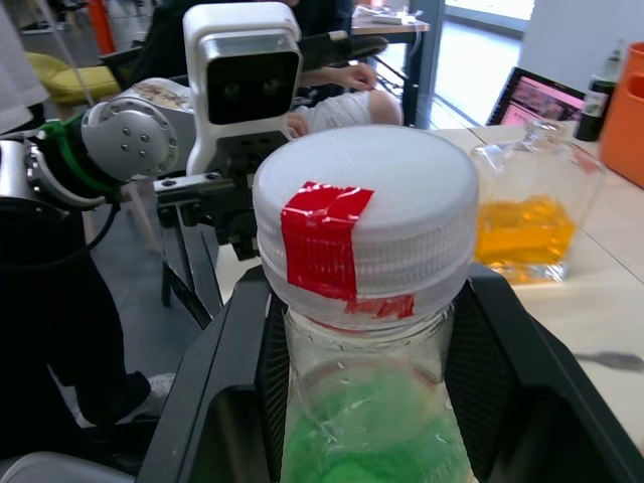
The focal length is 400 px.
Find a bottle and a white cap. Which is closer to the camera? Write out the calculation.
Bottle: at (602, 83), depth ≈ 59.1 cm
White cap: at (415, 230), depth ≈ 5.6 cm
Compare the depths: 5.6 < 59.1
Answer: white cap
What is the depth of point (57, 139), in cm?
26.9
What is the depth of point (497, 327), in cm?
6.4
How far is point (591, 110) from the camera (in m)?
0.609
